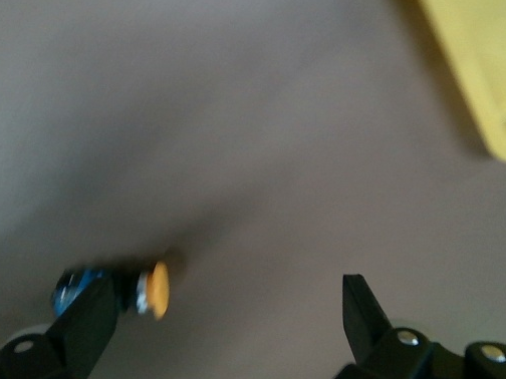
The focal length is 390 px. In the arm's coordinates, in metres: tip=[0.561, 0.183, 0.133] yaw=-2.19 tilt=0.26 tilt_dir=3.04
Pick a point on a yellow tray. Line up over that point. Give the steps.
Yellow tray: at (498, 2)
Where the gripper would land: (213, 160)
Error right in the image ~ 0.215 m
Error up in the image ~ 0.112 m
Image right, in the arm's axes = (cos(yaw), sin(yaw)) = (cos(-2.19), sin(-2.19)) = (-0.580, -0.814)
Image up, in the arm's axes = (-sin(yaw), cos(yaw)) = (0.814, -0.580)
Move = error right * image right + error up * image up = 0.215 * (-0.580, -0.814) + 0.112 * (0.814, -0.580) = (-0.034, -0.240) m
Target = tip + move = (0.561, 0.183) + (-0.034, -0.240) = (0.527, -0.057) m
Length of the move = sqrt((-0.034)**2 + (-0.240)**2) = 0.242 m
Lined up to begin with (within 0.02 m)? 0.242 >= 0.02, so no
